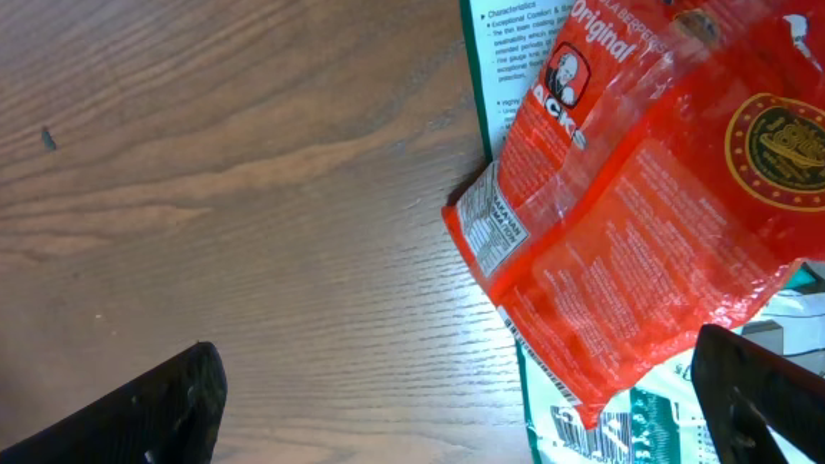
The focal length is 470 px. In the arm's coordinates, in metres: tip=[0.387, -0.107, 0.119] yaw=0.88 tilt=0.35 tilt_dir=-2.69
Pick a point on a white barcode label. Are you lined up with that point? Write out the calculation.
White barcode label: pixel (494, 229)
Spot straight below the gripper: (512, 251)
Gap right in the picture ≈ -0.007 m
Gap up in the picture ≈ 0.004 m
Picture right, in the arm's axes = (cos(yaw), sin(yaw)) = (cos(0.88), sin(0.88)) = (0.637, 0.771)
Picture up, in the arm's axes = (-sin(yaw), cos(yaw)) = (-0.771, 0.637)
Move = gap right × picture right + gap up × picture up = -0.007 × (0.637, 0.771) + 0.004 × (-0.771, 0.637) = (-0.008, -0.003) m
Target = tip + move = (0.387, -0.107) + (-0.008, -0.003) = (0.379, -0.110) m
Length of the move = √((-0.008)² + (-0.003)²) = 0.009 m
Lined up (within 0.02 m)? 0.009 < 0.02, so yes
